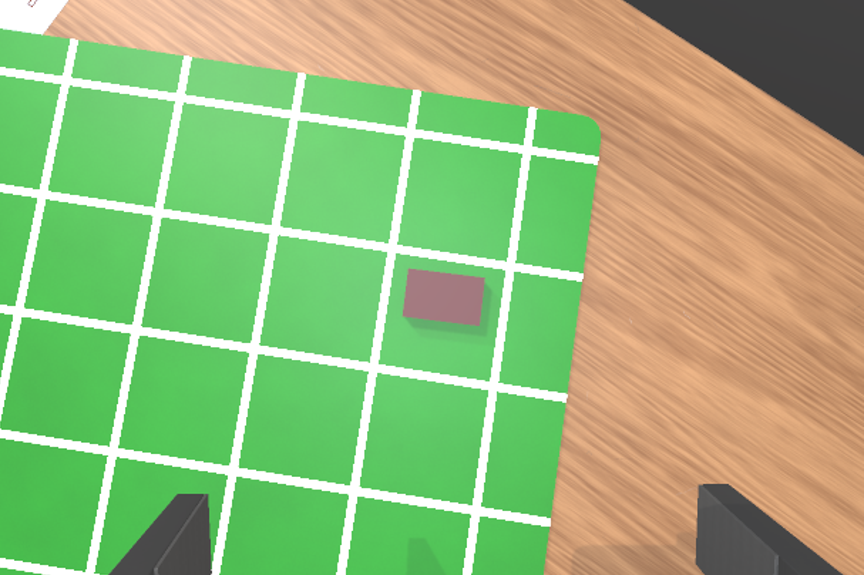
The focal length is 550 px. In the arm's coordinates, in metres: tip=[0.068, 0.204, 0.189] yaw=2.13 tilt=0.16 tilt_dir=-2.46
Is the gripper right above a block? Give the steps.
Block: at (443, 296)
Where the gripper would land: (432, 406)
Gap right in the picture ≈ 0.004 m
Gap up in the picture ≈ 0.046 m
Picture right, in the arm's axes = (cos(yaw), sin(yaw)) = (cos(2.13), sin(2.13)) = (-0.531, 0.848)
Picture up, in the arm's axes = (-sin(yaw), cos(yaw)) = (-0.848, -0.531)
Move = gap right × picture right + gap up × picture up = 0.004 × (-0.531, 0.848) + 0.046 × (-0.848, -0.531) = (-0.041, -0.021) m
Target = tip + move = (0.068, 0.204) + (-0.041, -0.021) = (0.027, 0.183) m
Length of the move = √((-0.041)² + (-0.021)²) = 0.046 m
Lined up (within 0.02 m)? 0.046 ≥ 0.02, so no
